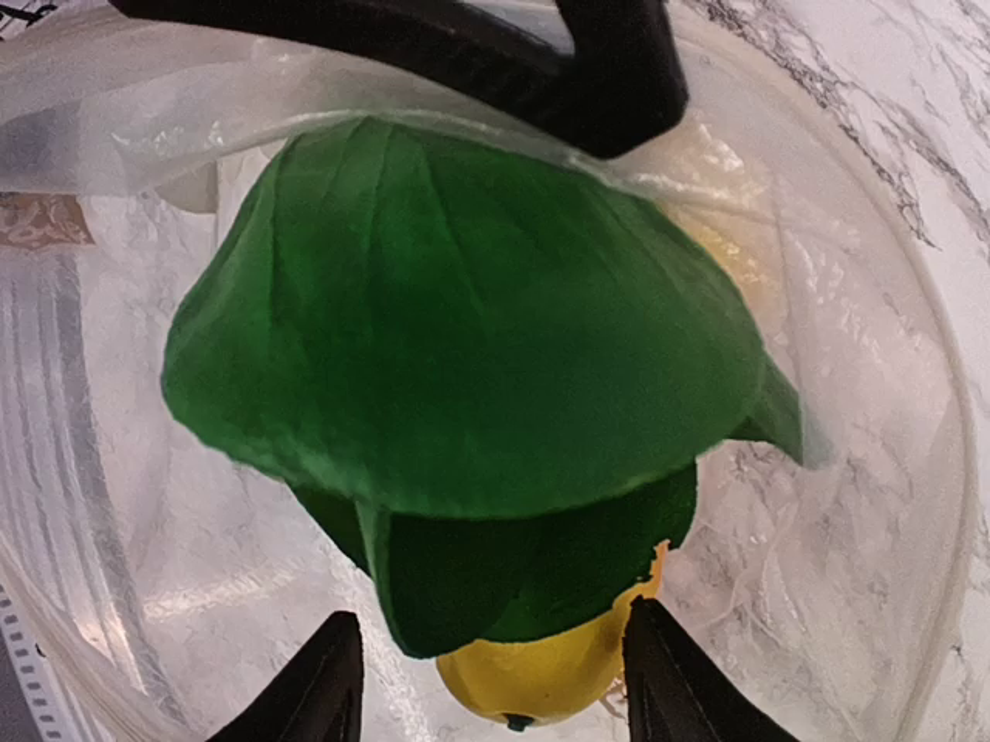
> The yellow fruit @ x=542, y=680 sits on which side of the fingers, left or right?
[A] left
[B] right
B
